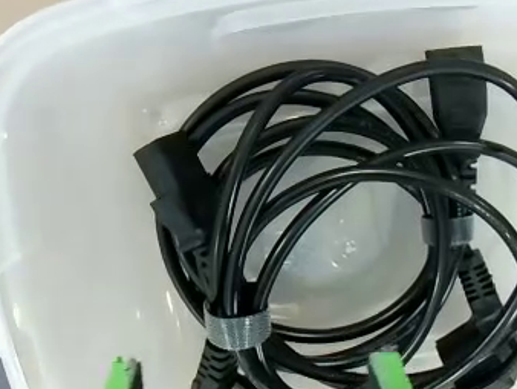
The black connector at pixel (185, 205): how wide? 2.4 centimetres
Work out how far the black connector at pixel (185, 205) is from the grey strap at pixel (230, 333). 4.7 centimetres
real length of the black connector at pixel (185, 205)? 4.1 centimetres
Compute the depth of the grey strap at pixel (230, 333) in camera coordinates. 19.2 centimetres
